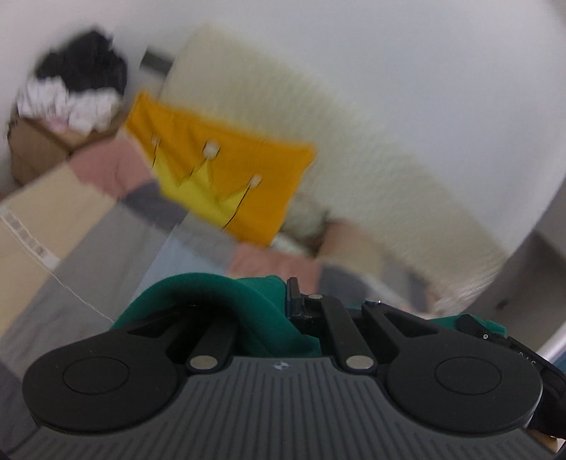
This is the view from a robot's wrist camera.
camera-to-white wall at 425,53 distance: 739 mm
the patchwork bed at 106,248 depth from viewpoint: 439 mm
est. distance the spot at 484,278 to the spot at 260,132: 1283 mm
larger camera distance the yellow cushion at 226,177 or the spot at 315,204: The spot at 315,204
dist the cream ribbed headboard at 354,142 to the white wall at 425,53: 477 mm
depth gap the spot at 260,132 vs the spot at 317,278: 136 mm
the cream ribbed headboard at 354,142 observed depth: 846 mm
